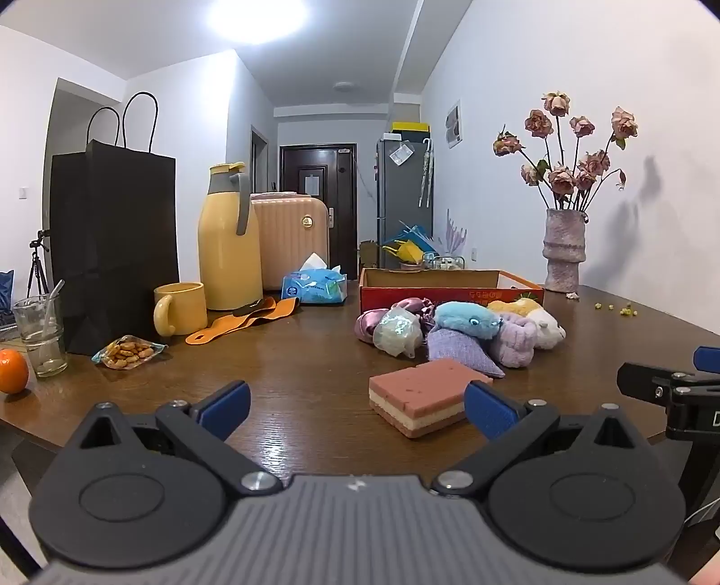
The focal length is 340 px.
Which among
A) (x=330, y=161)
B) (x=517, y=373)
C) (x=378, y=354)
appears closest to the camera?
(x=517, y=373)

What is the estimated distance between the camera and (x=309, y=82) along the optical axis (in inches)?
139.51

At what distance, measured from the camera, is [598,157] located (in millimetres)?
664

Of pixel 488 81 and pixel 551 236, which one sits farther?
pixel 488 81

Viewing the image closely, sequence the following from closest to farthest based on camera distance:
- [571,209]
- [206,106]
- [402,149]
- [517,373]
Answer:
[517,373] < [571,209] < [206,106] < [402,149]

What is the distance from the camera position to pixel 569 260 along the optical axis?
2.669ft

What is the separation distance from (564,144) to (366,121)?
14.172ft

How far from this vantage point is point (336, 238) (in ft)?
16.85

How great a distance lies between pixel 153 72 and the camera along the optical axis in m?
2.45

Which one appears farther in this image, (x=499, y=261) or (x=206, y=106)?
(x=206, y=106)

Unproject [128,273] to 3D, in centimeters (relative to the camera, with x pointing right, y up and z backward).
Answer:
(-36.8, 4.4, -44.7)

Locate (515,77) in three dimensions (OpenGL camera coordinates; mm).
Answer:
(801, 1145, -1300)

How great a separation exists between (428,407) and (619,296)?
903mm

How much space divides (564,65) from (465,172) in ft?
4.62

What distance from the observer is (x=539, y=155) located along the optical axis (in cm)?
124.4

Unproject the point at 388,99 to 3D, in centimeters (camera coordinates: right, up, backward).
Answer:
(42.1, 285.9, -414.2)

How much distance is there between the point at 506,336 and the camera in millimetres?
397

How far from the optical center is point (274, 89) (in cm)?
365.4

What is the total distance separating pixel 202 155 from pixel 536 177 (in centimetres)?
292.2

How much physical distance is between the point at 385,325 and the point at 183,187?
3.07 m

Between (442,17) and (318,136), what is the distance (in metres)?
3.21

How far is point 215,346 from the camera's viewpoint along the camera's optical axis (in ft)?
1.56
